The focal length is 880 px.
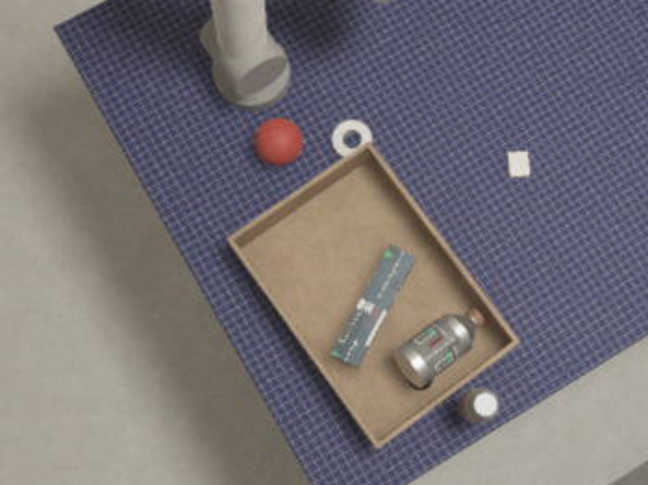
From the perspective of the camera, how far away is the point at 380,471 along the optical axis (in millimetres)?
1313

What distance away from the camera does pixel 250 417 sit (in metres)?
2.040

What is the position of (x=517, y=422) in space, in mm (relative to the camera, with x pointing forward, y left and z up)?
(1998, -450, -421)

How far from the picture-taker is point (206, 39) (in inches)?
52.21

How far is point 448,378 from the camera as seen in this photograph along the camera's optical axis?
133.0 centimetres

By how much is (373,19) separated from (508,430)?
103.2 cm

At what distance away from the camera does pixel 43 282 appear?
83.91 inches

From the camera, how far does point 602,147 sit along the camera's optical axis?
1.388 m

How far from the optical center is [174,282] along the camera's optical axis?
6.930ft

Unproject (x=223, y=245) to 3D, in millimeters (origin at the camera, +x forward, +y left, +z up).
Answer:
(1395, 156, -5)

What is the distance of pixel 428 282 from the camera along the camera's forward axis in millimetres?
1360

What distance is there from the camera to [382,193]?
1392mm

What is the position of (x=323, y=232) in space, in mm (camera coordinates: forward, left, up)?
(1386, 1, 16)
